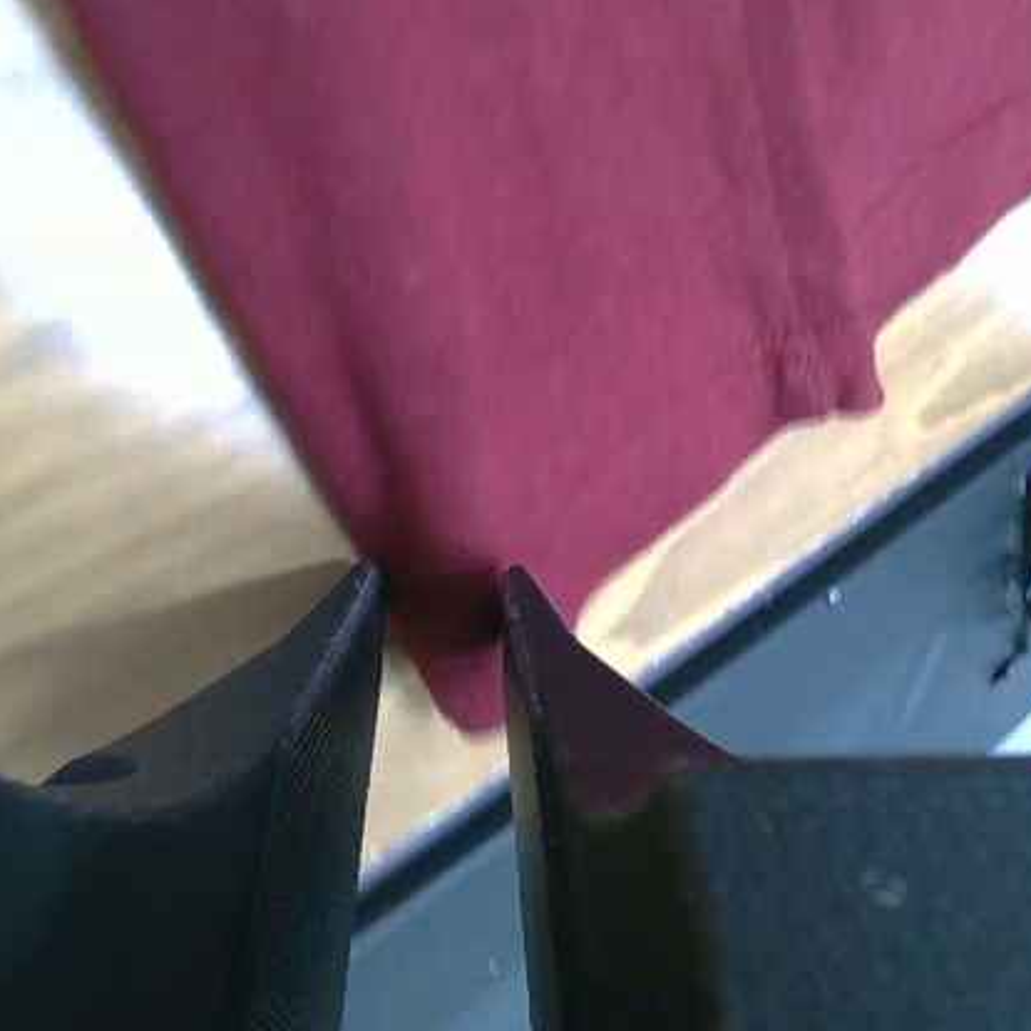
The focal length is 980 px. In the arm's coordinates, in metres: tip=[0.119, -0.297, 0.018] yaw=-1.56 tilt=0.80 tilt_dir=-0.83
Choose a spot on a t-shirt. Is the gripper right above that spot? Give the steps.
T-shirt: at (619, 157)
Going straight down, the gripper lands at: (421, 580)
Error right in the image ≈ 0.043 m
Error up in the image ≈ 0.061 m
Image right, in the arm's axes = (cos(yaw), sin(yaw)) = (cos(-1.56), sin(-1.56)) = (0.011, -1.000)
Image up, in the arm's axes = (-sin(yaw), cos(yaw)) = (1.000, 0.011)
Move = error right × image right + error up × image up = 0.043 × (0.011, -1.000) + 0.061 × (1.000, 0.011) = (0.061, -0.042) m
New position = tip + move = (0.119, -0.297) + (0.061, -0.042) = (0.180, -0.339) m
Distance to move = √(0.061² + (-0.042)²) = 0.074 m
Lined up (within 0.02 m)? 0.074 ≥ 0.02, so no
